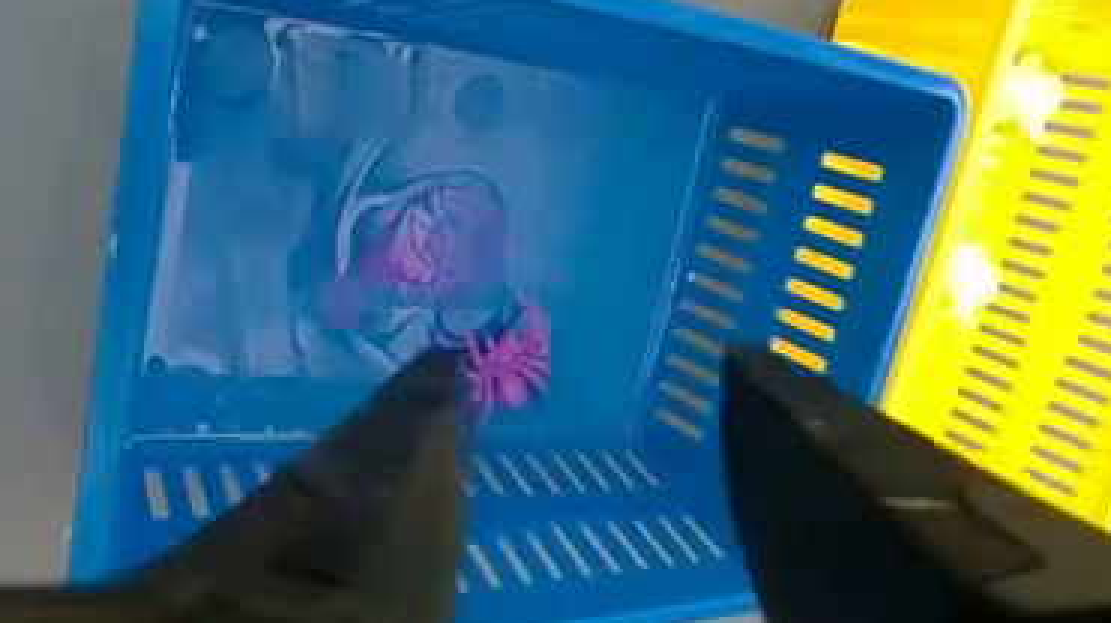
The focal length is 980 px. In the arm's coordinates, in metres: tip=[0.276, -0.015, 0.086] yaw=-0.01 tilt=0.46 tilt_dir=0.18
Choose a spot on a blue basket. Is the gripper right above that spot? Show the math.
Blue basket: at (441, 247)
Where the gripper would land: (340, 215)
Offset right in the picture: about 0.021 m
Offset up in the picture: about -0.009 m
Picture right, in the arm's axes = (cos(yaw), sin(yaw)) = (cos(-0.01), sin(-0.01)) = (1.000, -0.010)
Picture up, in the arm's axes = (-sin(yaw), cos(yaw)) = (0.010, 1.000)
Move = offset right * picture right + offset up * picture up = 0.021 * (1.000, -0.010) + (-0.009) * (0.010, 1.000) = (0.021, -0.009) m
New position = tip + move = (0.276, -0.015) + (0.021, -0.009) = (0.297, -0.024) m
Length of the move = sqrt(0.021^2 + (-0.009)^2) = 0.023 m
Lined up (within 0.02 m)? 0.023 >= 0.02, so no
